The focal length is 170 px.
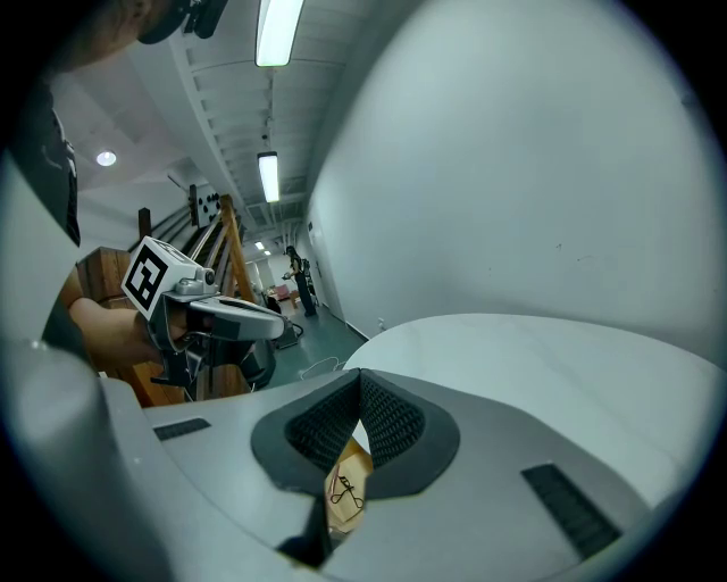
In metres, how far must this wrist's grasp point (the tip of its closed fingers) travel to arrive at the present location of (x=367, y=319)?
1.77

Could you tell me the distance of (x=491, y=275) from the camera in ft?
1.84

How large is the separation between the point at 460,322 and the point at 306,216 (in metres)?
3.40

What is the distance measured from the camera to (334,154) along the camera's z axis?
4.635ft

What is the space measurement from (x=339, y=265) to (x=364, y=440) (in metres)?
2.07

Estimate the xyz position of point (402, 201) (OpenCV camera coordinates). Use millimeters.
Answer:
(220, -476, 880)

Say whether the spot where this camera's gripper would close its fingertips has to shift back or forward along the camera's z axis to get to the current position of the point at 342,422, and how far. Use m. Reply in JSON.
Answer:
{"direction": "back", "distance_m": 0.020}

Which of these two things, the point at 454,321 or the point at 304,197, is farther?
the point at 304,197

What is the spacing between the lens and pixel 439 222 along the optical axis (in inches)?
28.10

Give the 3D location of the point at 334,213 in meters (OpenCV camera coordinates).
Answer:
(-0.325, -0.853, 1.859)

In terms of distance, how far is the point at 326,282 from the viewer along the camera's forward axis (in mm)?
3087

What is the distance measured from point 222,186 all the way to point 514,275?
9.739ft

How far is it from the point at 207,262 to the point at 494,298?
1.87 metres

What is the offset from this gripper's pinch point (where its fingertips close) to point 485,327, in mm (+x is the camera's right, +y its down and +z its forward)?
(394, 74, 360)

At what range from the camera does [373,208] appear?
1161 millimetres

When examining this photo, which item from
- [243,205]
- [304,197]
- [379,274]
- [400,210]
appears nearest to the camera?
[400,210]

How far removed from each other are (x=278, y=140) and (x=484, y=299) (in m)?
2.45

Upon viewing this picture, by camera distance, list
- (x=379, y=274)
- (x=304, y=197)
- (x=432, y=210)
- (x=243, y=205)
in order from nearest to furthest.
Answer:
(x=432, y=210), (x=379, y=274), (x=243, y=205), (x=304, y=197)

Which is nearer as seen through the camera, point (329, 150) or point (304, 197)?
point (329, 150)

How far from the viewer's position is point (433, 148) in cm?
58.7

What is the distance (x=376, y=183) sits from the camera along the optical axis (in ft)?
3.38

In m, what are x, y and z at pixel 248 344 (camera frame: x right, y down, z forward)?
(-0.135, 0.068, 0.174)

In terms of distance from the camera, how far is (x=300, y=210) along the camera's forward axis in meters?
3.53

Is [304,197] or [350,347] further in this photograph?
[304,197]

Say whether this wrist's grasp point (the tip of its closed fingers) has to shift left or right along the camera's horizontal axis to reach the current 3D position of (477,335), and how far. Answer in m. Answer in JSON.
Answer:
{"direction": "right", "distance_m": 0.347}

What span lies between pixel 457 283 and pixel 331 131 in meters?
1.80

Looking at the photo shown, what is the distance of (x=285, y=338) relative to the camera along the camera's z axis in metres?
2.40
